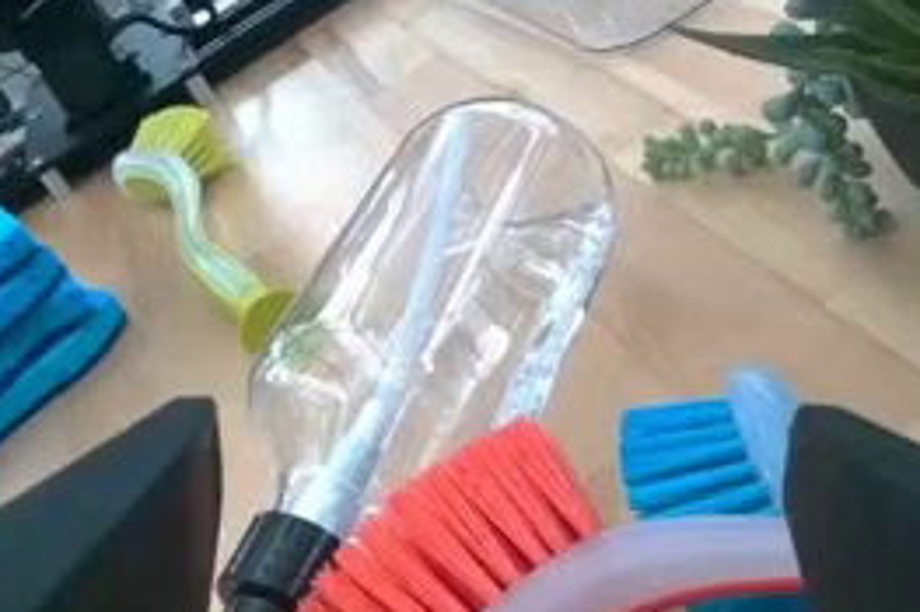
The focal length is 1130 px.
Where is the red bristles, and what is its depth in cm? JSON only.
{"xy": [442, 571], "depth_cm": 23.7}
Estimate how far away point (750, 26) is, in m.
0.450
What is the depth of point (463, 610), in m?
0.233
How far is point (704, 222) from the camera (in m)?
0.366
